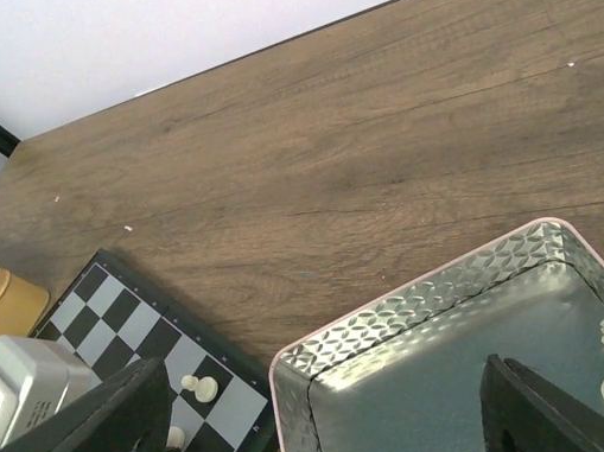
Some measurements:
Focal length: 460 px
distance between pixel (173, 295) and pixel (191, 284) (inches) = 0.8
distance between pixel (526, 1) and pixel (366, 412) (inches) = 14.1
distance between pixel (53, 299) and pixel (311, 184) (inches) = 11.8
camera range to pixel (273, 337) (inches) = 12.7
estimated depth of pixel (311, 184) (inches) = 15.3
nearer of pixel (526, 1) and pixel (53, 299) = pixel (526, 1)
